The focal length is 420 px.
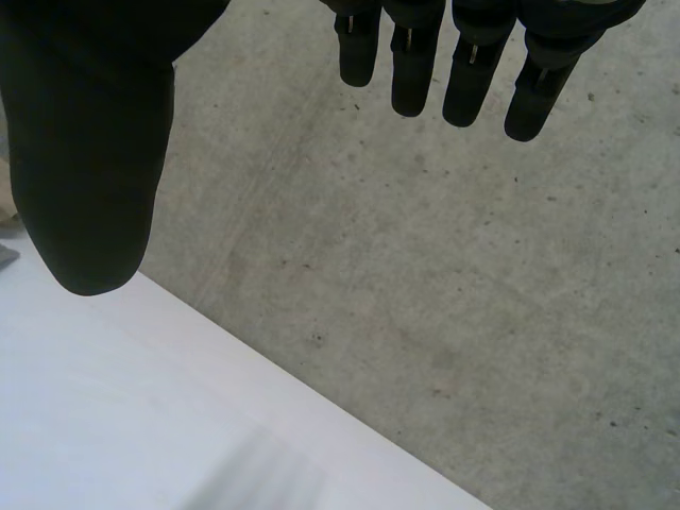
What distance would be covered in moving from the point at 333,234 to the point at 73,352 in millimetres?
382

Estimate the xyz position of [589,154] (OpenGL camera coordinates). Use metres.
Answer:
(0.362, 0.139, -0.594)

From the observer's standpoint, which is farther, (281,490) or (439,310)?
(439,310)

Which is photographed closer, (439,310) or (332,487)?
(332,487)

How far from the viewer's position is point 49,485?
305 millimetres

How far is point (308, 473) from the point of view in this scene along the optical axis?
47.4 cm

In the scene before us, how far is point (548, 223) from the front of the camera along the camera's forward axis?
60.8cm

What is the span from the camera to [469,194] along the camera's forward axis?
0.63m

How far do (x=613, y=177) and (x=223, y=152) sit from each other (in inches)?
23.48

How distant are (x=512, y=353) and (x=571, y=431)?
141mm

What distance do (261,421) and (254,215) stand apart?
32.7 cm

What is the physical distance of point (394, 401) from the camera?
662 mm

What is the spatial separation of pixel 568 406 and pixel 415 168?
420 millimetres

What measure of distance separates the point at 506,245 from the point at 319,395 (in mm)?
374

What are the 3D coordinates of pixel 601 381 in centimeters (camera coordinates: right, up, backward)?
(38.6, -19.0, -60.2)

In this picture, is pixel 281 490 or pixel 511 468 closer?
pixel 281 490

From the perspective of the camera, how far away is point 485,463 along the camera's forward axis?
63.8 cm

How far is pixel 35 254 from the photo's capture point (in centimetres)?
59.2

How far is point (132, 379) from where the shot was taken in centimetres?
45.7

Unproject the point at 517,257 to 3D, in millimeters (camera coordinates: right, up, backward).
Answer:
(269, -9, -618)

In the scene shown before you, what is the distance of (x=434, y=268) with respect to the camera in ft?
2.11
